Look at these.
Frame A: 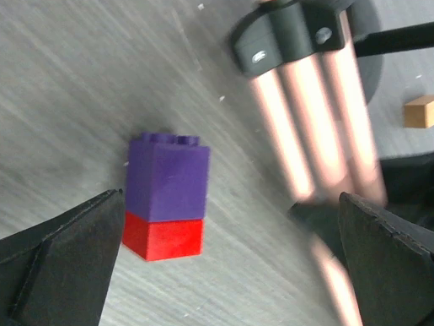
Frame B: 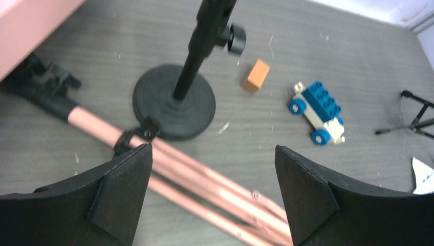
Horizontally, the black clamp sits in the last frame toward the left.
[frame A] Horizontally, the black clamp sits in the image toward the right.
